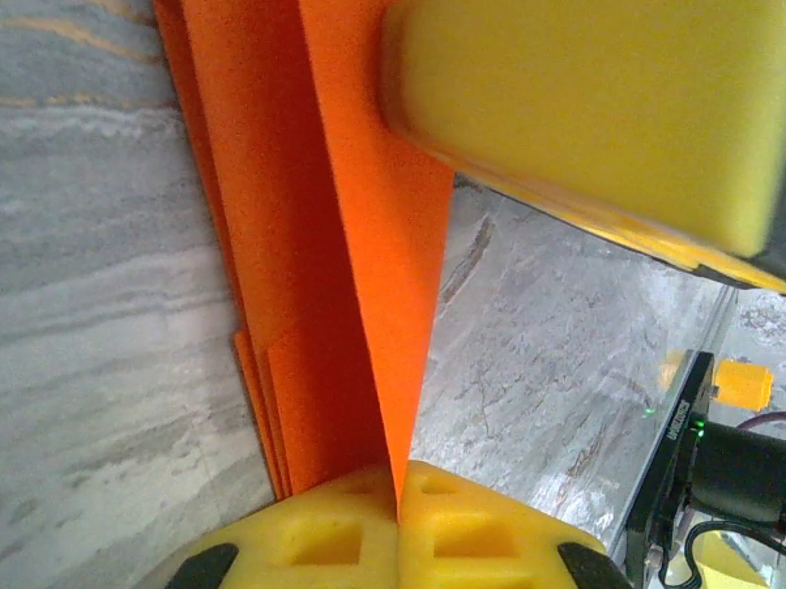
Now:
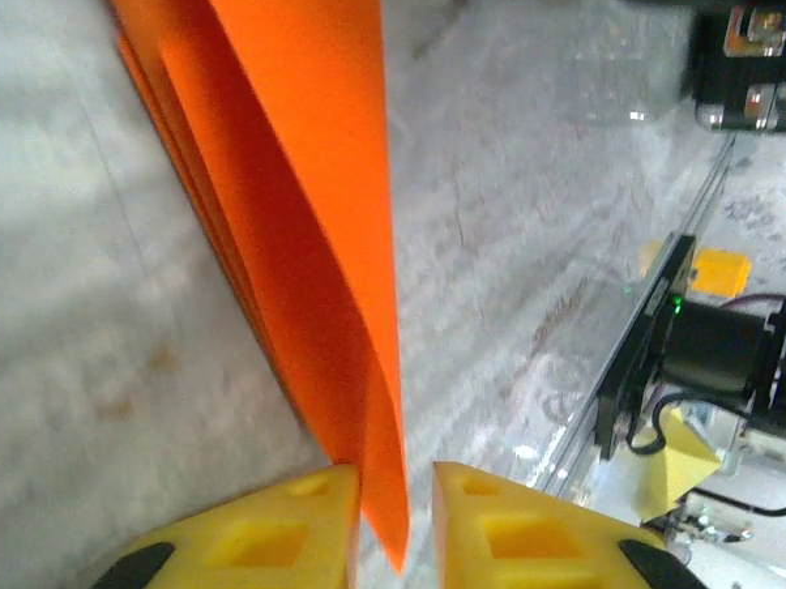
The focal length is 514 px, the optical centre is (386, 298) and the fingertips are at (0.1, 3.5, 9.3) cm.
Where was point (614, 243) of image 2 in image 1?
[630, 385]
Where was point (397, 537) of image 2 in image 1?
out of view
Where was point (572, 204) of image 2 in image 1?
[588, 365]
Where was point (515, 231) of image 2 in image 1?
[535, 406]
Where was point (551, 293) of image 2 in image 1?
[572, 448]
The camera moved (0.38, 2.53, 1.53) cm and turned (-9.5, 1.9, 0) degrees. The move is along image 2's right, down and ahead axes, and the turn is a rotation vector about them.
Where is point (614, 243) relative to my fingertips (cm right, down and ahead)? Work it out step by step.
In image 1: (630, 385)
Lens distortion: small
Corrected for the turn = (630, 385) rotated by (9.5, -1.9, 0) degrees = (606, 298)
Parallax in y = 298 - 243 = 55 px
Pixels from centre = 298 - 298 = 0 px
Depth = (focal length * move down - pixels from centre * move ahead) / parallax = (514 * 2.53 - 0 * 1.53) / 55 = (1300.42 - 0) / 55 = 1300.42 / 55 = 23.6 cm
Right of the camera = (x - centre x) * depth / focal length = (614 - 386) * 23.6 / 514 = 10.5 cm
Down from the camera = (y - centre y) * depth / focal length = (243 - 298) * 23.6 / 514 = -2.5 cm
Offset = (right, down, depth) - fingertips = (10.5, -2.5, 23.6) - (0.1, 3.5, 9.3) = (10.4, -6.0, 14.3) cm
Between the fingers? no
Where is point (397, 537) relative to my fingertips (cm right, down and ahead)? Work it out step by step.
In image 1: out of view, so can't triangulate
Estimated depth: about 11.0 cm
Right of the camera = (x - centre x) * depth / focal length = (397 - 386) * 11.0 / 514 = 0.2 cm
Down from the camera = (y - centre y) * depth / focal length = (537 - 298) * 11.0 / 514 = 5.1 cm
Offset = (right, down, depth) - fingertips = (0.2, 5.1, 11.0) - (0.1, 3.5, 9.3) = (0.1, 1.6, 1.7) cm
Between the fingers? no
